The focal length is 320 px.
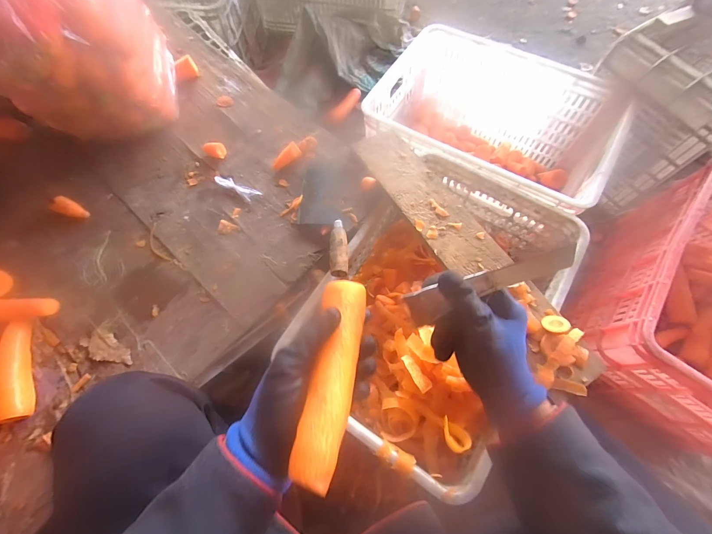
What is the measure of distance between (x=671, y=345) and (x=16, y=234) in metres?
1.366

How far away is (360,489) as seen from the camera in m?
0.653

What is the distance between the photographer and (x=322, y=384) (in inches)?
10.77

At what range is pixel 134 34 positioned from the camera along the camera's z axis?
19.90 inches

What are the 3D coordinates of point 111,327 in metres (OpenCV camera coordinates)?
(-0.389, 0.096, 0.511)

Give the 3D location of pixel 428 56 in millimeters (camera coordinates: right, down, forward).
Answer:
(190, -554, 832)

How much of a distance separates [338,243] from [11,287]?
544 mm

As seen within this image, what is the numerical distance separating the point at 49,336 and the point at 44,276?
0.355 ft

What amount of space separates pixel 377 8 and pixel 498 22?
0.533 m

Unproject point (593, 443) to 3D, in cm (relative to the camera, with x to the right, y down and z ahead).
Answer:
(21.4, 15.8, 28.4)

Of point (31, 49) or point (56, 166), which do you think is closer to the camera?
point (31, 49)

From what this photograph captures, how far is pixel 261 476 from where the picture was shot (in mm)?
257

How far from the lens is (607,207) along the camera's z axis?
0.862 m

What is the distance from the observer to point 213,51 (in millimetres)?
741

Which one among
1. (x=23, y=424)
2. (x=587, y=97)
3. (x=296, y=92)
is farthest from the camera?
(x=296, y=92)

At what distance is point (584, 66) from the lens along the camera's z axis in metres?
1.070

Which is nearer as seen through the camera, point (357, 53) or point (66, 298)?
point (66, 298)

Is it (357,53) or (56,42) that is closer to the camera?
(56,42)

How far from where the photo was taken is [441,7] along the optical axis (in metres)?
1.254

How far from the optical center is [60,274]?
0.547 metres

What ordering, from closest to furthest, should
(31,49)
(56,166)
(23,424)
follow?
1. (31,49)
2. (23,424)
3. (56,166)

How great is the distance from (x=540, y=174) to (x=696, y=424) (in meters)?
0.637

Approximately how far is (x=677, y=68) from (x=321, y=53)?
2.903 ft
